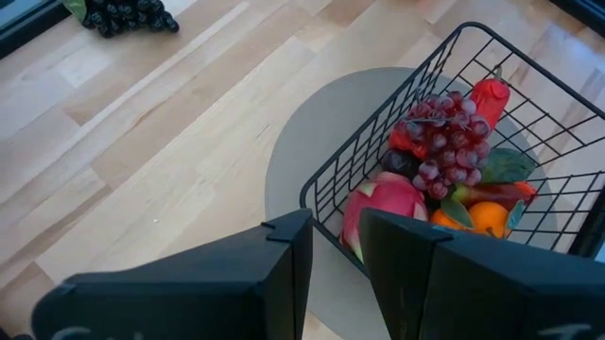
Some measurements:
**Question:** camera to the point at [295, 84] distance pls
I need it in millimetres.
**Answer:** 424 millimetres

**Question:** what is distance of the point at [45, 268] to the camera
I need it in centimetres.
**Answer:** 33.2 centimetres

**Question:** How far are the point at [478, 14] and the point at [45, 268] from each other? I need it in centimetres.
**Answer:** 68.8 centimetres

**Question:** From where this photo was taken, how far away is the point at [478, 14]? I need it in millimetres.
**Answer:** 488 millimetres

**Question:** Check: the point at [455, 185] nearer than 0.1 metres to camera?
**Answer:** nope

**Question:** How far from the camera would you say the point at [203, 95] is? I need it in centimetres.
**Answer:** 40.7 centimetres

